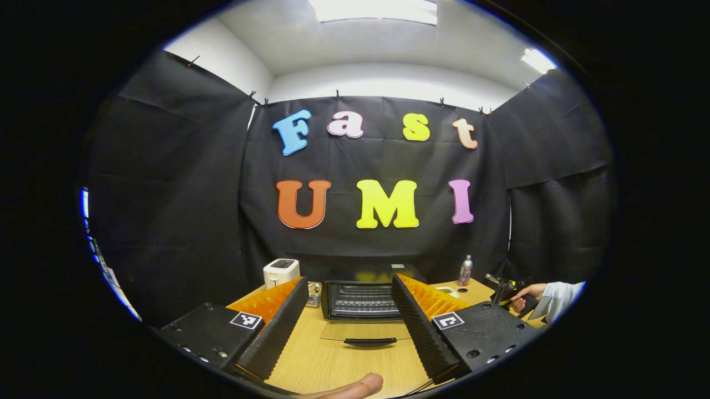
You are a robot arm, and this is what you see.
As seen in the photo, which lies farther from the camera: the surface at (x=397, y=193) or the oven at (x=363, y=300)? the surface at (x=397, y=193)
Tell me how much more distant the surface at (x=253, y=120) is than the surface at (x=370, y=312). around 430 millimetres
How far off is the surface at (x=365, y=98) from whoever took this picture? around 1028 millimetres
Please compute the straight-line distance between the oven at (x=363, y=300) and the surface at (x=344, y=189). around 609 millimetres
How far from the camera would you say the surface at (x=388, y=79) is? around 1200 millimetres
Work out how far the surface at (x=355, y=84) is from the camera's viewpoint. around 1198 millimetres
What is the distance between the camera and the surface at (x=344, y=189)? around 921 millimetres
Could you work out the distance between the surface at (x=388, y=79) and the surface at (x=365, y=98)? around 517 millimetres
